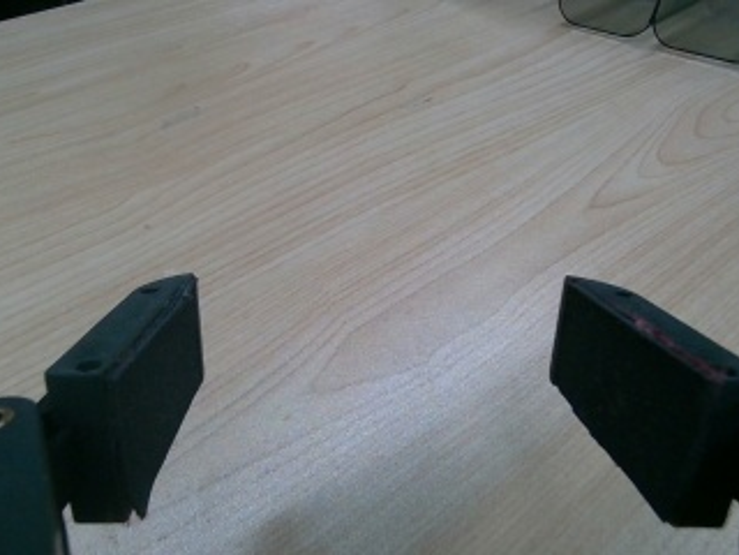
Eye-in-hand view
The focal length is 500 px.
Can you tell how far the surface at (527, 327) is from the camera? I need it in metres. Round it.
Maybe 0.16 metres.
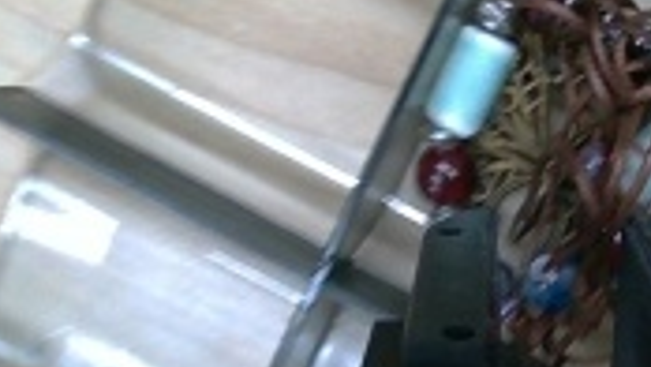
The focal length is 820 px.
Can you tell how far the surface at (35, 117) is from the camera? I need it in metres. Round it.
Maybe 0.16 metres.
